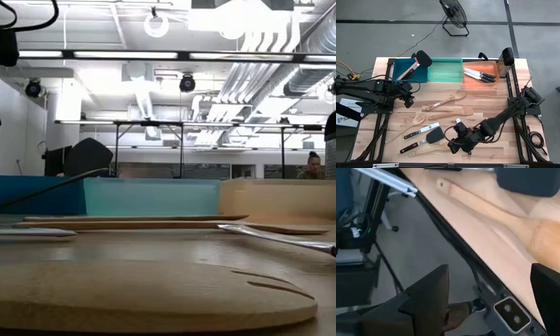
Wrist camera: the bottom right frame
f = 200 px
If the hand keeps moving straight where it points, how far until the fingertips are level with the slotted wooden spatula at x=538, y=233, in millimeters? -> 143
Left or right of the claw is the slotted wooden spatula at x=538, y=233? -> right
